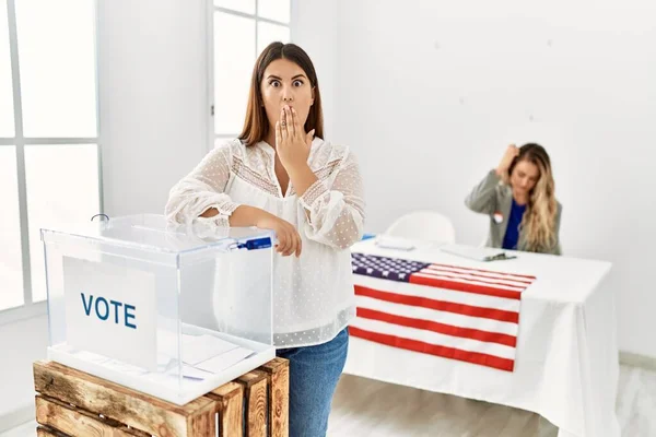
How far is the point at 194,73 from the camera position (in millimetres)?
3348

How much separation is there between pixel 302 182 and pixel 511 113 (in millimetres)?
3038

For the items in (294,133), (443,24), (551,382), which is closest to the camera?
(294,133)

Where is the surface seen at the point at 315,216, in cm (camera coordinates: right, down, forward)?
(-2, 0, 121)

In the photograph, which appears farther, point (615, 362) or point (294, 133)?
point (615, 362)

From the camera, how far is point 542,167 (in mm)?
3312

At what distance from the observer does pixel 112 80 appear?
2898mm

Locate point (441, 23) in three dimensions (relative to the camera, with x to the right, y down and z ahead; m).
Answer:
(0.77, -1.32, 4.12)

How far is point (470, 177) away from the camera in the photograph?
13.5 ft

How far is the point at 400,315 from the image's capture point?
8.63 ft

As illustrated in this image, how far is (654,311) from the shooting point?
3.56 meters

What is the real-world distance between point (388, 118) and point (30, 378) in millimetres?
2836

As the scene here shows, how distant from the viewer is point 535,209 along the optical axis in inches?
130

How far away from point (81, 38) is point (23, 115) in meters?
0.47

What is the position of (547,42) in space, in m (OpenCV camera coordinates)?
(1.35, -1.09, 3.75)

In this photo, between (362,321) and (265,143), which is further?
(362,321)

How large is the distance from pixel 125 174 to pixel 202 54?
2.79 ft

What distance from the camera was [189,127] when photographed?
335 centimetres

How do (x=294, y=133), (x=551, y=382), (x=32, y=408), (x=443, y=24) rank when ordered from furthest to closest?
(x=443, y=24), (x=32, y=408), (x=551, y=382), (x=294, y=133)

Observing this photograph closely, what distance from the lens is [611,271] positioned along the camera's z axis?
2865 mm

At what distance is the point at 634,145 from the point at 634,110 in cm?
20

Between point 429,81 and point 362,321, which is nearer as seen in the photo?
point 362,321

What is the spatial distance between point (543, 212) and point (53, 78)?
99.6 inches
